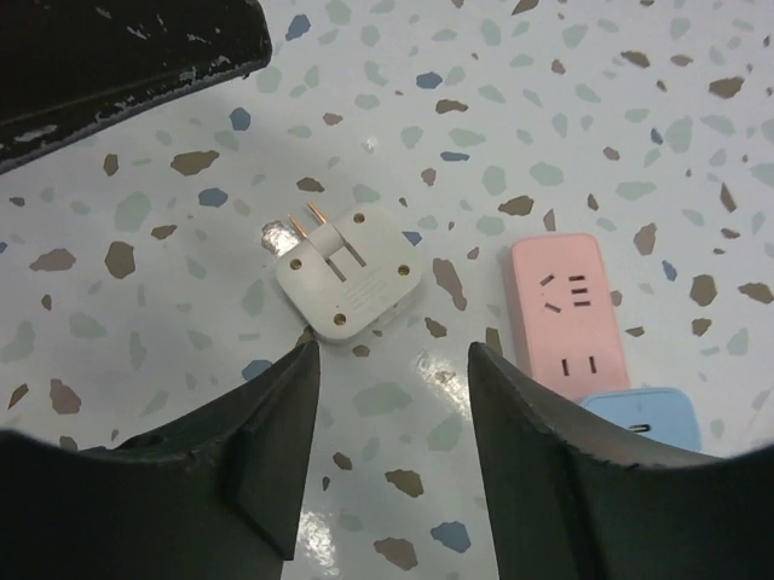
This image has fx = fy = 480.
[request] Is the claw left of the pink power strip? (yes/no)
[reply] Yes.
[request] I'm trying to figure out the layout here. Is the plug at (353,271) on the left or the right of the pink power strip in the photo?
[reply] Left.
